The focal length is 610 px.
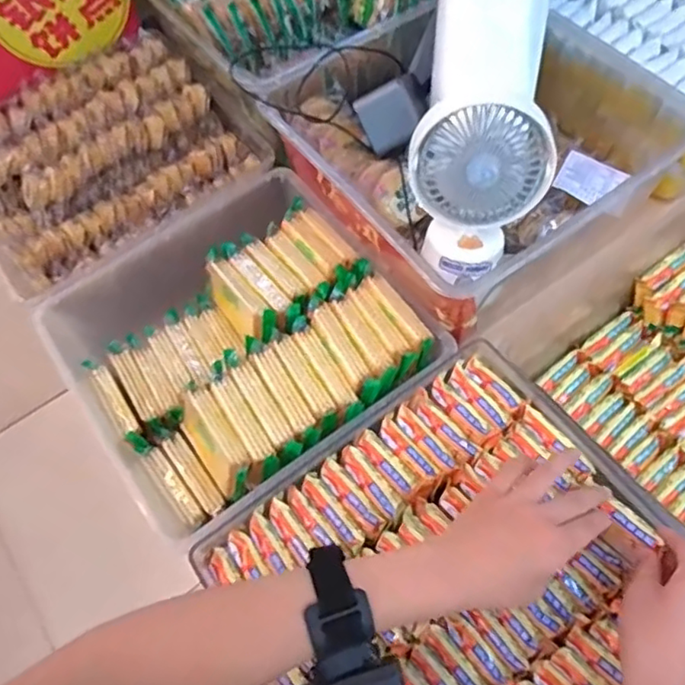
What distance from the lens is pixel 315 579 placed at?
0.353m

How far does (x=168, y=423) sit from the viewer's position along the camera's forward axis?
591 mm

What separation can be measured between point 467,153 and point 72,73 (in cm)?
53.6

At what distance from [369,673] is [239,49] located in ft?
1.937

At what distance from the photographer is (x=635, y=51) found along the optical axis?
616 millimetres

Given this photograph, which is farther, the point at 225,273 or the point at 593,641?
the point at 225,273

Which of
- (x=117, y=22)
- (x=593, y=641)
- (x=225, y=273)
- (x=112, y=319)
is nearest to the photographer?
(x=593, y=641)

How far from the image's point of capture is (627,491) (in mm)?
452

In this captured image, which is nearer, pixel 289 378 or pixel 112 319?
pixel 289 378

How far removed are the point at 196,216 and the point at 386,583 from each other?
1.460 feet

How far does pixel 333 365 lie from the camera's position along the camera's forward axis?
534 mm

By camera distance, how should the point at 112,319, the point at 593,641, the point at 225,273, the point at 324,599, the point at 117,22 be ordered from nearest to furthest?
the point at 324,599, the point at 593,641, the point at 225,273, the point at 112,319, the point at 117,22

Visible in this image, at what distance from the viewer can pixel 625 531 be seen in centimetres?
43.5

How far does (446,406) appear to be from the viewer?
1.686 feet

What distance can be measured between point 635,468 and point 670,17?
476 mm

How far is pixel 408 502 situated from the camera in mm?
474

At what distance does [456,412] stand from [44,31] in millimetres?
640

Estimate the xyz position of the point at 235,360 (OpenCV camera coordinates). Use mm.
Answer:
(-93, 18, 558)

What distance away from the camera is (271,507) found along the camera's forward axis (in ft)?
1.615

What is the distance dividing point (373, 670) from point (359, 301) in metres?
0.315

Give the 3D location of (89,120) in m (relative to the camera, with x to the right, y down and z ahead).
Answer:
(-0.276, -0.243, 0.718)

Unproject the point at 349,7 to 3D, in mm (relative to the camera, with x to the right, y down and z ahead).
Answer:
(11, -358, 676)
